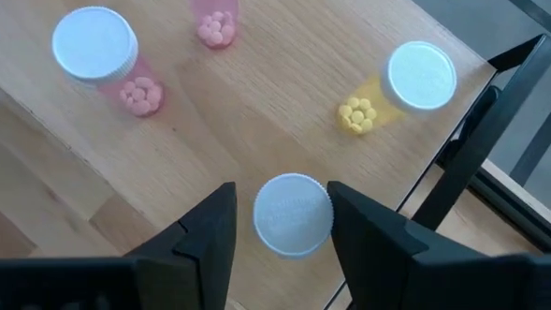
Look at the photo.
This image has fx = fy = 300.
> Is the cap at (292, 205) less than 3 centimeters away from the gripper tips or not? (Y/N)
Y
